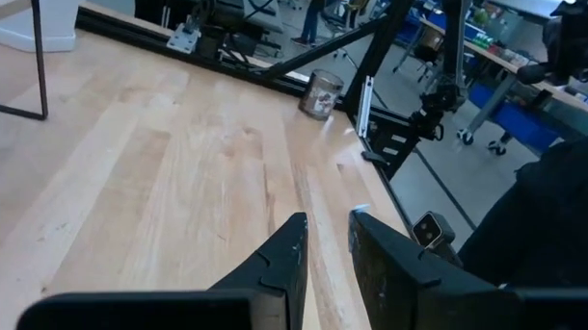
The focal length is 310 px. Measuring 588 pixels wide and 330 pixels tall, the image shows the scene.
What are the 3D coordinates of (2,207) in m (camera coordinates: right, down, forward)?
(-0.263, 0.038, 0.281)

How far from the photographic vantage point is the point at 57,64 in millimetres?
492

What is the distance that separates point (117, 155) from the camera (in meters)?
0.39

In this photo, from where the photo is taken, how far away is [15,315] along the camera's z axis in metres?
0.22

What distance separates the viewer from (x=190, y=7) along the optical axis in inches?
37.76

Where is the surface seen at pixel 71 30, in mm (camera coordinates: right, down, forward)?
(-377, -229, 528)

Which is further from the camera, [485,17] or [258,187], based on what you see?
[485,17]

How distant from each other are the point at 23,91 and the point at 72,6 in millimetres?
185

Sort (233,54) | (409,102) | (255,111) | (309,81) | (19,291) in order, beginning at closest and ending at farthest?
(19,291) → (255,111) → (309,81) → (233,54) → (409,102)

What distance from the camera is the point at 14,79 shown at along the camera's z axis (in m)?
0.42

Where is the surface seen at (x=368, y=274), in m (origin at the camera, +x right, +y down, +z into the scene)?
(0.021, 0.030, 0.085)

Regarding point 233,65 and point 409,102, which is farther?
point 409,102

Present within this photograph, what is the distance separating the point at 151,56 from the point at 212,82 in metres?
0.13

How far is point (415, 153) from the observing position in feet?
10.71

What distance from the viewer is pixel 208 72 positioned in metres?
0.69

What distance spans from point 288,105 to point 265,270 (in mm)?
664

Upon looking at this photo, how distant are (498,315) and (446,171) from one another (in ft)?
11.32

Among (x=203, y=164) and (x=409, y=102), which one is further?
(x=409, y=102)

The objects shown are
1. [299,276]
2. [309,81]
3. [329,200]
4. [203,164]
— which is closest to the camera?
[299,276]

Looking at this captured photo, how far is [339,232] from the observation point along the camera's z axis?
429 mm

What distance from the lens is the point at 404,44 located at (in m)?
5.66

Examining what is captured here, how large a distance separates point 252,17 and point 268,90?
39.8 cm

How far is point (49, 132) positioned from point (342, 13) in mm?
5457
